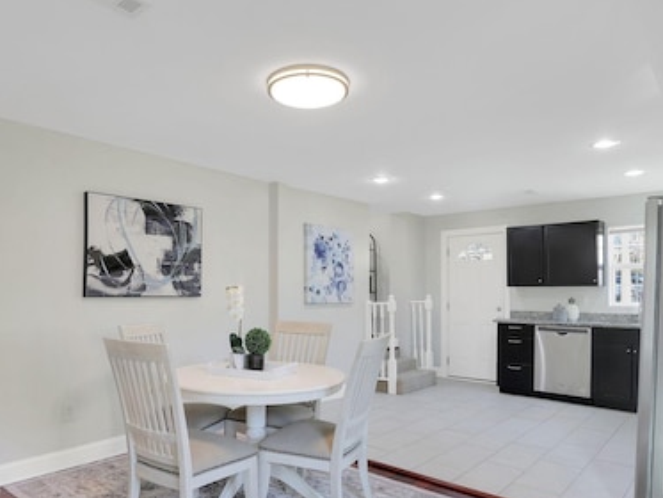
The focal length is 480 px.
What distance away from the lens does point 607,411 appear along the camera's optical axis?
5.04 metres

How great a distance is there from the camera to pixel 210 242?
4291mm

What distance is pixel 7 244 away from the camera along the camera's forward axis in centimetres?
303

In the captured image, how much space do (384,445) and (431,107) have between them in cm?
255

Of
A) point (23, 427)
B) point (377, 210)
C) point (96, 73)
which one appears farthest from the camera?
point (377, 210)

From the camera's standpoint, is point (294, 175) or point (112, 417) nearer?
point (112, 417)

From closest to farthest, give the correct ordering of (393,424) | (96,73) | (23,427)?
(96,73) → (23,427) → (393,424)

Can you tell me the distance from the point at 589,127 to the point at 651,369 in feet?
5.43

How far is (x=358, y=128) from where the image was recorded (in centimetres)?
341

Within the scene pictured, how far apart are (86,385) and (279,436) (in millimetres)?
1688

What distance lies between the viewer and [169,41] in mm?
2238

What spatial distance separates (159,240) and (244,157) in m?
0.97

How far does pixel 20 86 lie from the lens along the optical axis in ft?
8.68

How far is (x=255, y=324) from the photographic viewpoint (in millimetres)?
4625

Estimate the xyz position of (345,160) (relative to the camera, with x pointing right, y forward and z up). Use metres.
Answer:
(0.11, 4.18, 0.72)

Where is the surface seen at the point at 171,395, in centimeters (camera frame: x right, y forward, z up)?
(-72, 209, -66)

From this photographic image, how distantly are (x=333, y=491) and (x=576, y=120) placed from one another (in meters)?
2.71

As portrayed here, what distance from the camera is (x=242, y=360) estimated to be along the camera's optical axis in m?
2.87

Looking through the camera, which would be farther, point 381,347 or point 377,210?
point 377,210

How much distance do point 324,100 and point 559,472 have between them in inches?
114

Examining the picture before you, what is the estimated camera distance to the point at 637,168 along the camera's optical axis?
4.50 meters

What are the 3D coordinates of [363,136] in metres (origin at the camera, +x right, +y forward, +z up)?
(0.22, 3.56, 0.79)

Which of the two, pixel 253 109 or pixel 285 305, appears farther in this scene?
pixel 285 305
